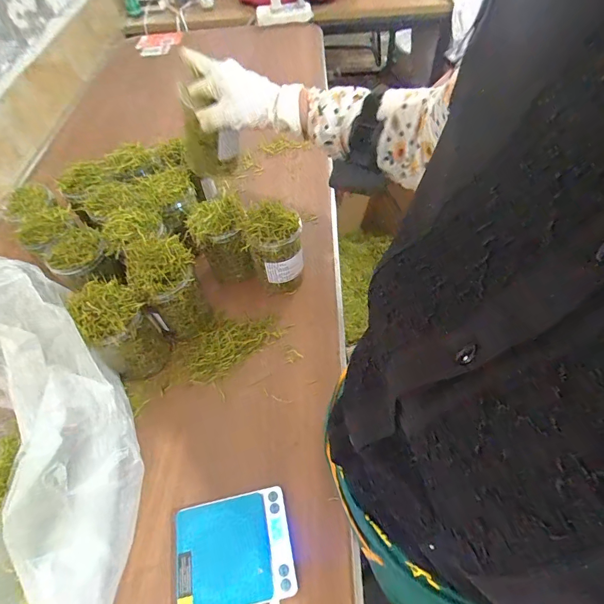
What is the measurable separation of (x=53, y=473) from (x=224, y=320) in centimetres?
29.9

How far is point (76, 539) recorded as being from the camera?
35.4cm

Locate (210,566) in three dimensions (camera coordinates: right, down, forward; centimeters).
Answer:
(-9.9, 28.5, 39.7)

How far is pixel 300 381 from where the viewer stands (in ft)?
1.736

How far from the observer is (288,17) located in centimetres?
123.8

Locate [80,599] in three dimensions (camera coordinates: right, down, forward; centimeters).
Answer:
(-20.6, 27.6, 34.1)

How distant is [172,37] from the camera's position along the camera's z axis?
1.210m

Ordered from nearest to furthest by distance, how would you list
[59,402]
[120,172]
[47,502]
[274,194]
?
1. [47,502]
2. [59,402]
3. [120,172]
4. [274,194]

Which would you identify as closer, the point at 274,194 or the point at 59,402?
the point at 59,402

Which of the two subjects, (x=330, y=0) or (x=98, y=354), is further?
(x=330, y=0)

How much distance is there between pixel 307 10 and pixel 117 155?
1011 mm

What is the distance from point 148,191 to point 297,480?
48.0 cm

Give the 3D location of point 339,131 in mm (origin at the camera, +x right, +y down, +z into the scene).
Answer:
(44, -200, 432)

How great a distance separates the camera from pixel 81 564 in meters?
0.350

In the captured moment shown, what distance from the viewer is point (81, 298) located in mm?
465

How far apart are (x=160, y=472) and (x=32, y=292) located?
0.274 m

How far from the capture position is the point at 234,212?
552 mm

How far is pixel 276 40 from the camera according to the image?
1267 mm

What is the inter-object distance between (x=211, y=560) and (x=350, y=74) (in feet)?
8.709

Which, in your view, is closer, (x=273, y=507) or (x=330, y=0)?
(x=273, y=507)

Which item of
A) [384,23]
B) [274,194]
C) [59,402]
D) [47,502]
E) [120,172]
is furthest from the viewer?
[384,23]

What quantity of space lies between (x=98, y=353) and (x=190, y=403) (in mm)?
140

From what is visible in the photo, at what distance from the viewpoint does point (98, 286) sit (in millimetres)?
471
